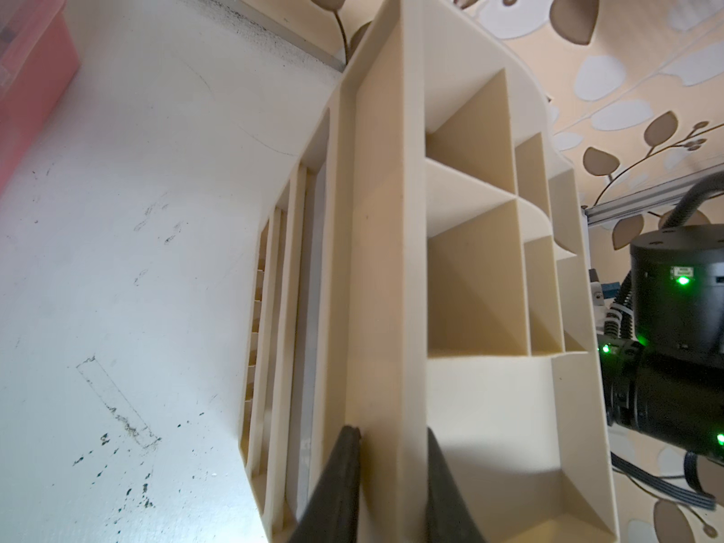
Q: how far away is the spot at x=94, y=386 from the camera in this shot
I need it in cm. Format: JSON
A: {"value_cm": 26.4}
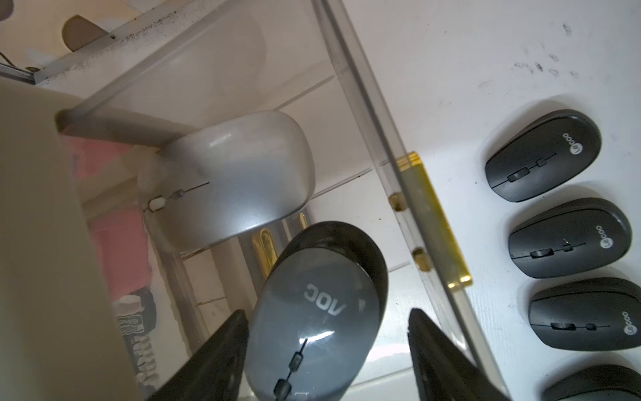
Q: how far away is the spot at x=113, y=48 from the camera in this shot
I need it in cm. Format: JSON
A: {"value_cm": 36.2}
